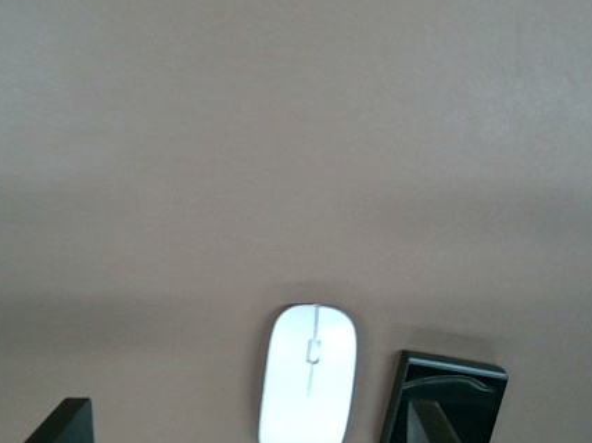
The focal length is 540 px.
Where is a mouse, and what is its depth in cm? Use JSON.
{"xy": [312, 346], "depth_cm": 34.6}
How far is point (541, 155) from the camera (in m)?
0.354
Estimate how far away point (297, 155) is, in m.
0.349
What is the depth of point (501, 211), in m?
0.359
